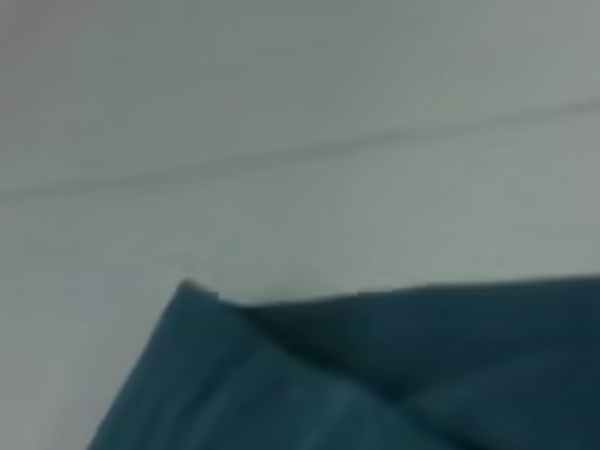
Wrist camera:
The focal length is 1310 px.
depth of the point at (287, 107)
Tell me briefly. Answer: About 56.1 centimetres.
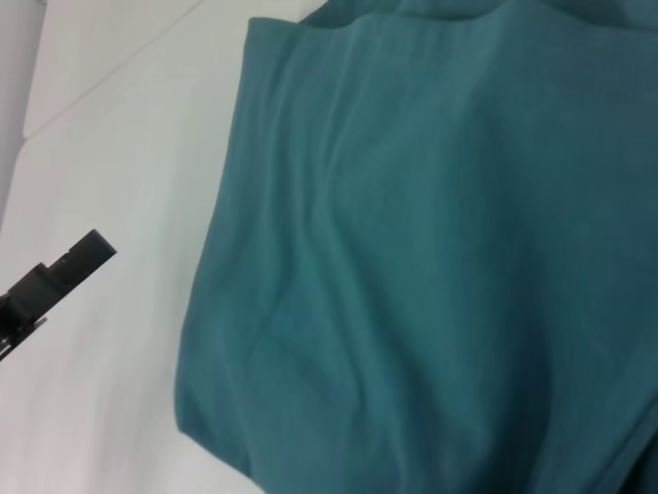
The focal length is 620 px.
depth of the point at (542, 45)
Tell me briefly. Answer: About 18.5 centimetres.
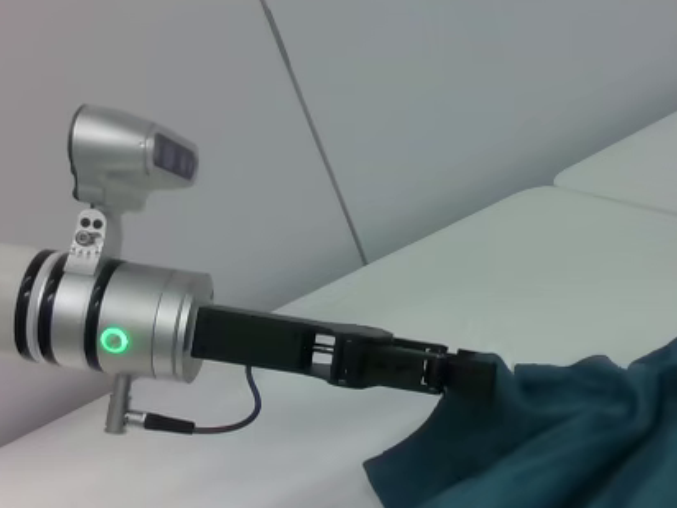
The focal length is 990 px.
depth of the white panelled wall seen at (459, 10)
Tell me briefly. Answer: About 88.0 centimetres.
